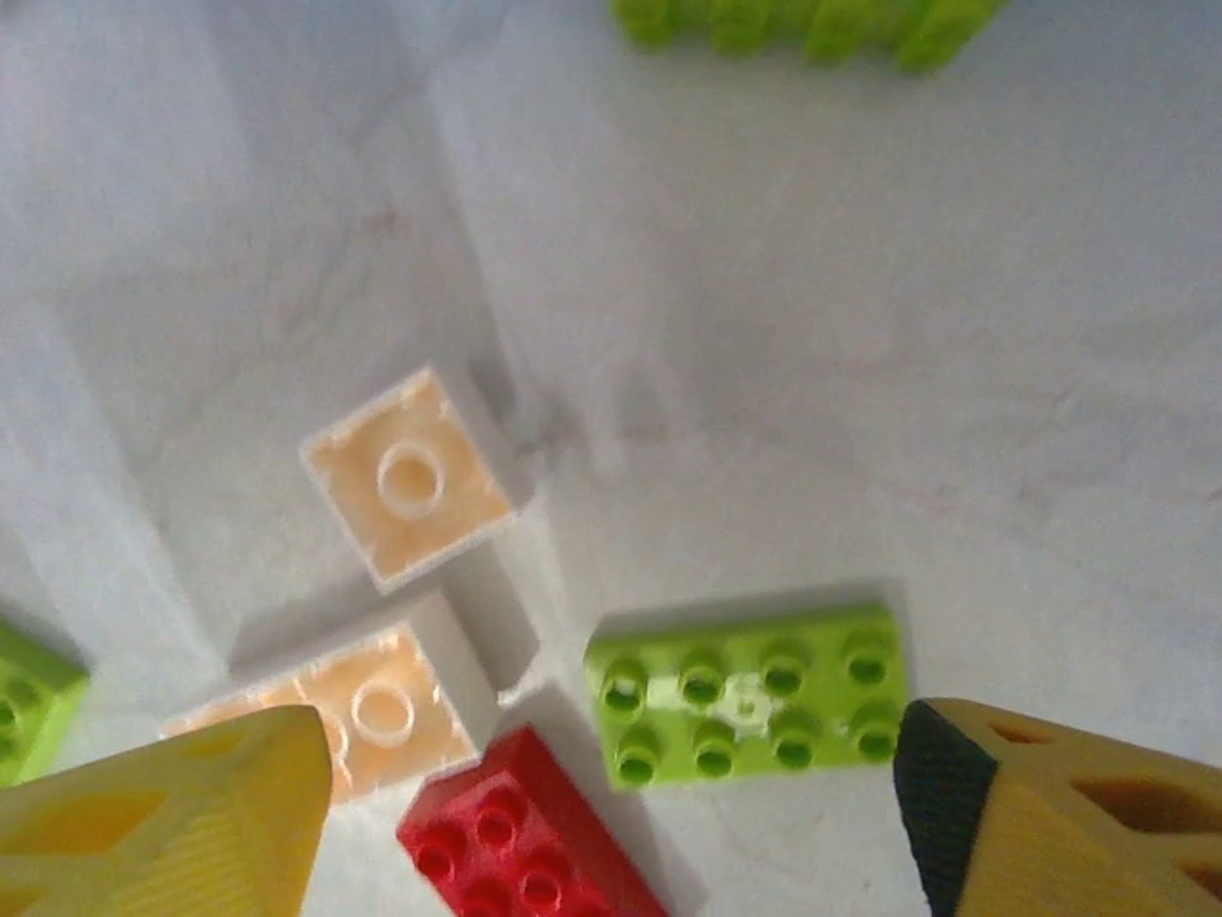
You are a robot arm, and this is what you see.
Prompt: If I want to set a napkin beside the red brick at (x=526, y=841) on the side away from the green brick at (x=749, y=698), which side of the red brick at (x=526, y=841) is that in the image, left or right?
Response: left

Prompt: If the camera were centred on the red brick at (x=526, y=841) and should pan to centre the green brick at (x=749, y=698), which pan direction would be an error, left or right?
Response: left

